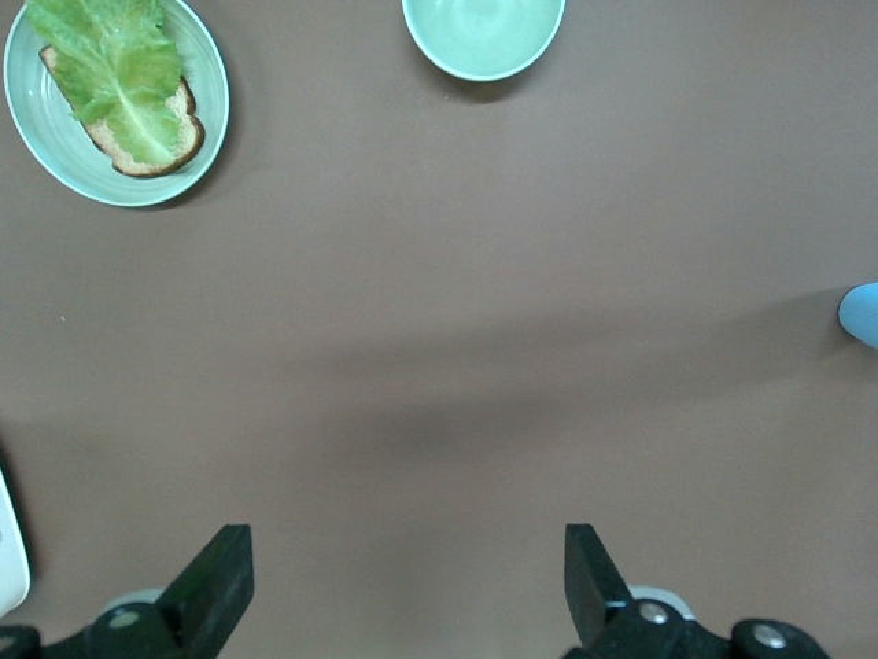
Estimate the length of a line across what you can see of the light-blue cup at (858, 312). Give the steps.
Real size ≈ 5.1 cm
Edge pixels: (858, 287), (858, 338)
Size in pixels = 338 - 287 = 51 px
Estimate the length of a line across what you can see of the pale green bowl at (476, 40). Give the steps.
Real size ≈ 11.6 cm
Edge pixels: (414, 40), (550, 40)
Size in pixels = 550 - 414 = 136 px
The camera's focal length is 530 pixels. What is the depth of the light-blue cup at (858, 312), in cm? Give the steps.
Distance from the camera = focal length · real size / size in pixels = 530 · 5.1 / 51 = 53.0 cm
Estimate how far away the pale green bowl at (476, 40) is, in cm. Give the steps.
Distance from the camera = focal length · real size / size in pixels = 530 · 11.6 / 136 = 45.2 cm
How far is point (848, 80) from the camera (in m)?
0.497
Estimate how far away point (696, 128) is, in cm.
50.7
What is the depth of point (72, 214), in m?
0.527
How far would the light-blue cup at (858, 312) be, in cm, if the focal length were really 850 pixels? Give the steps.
Distance from the camera = focal length · real size / size in pixels = 850 · 5.1 / 51 = 85.0 cm
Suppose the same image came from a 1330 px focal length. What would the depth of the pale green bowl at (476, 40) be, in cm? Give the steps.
Distance from the camera = focal length · real size / size in pixels = 1330 · 11.6 / 136 = 113.4 cm
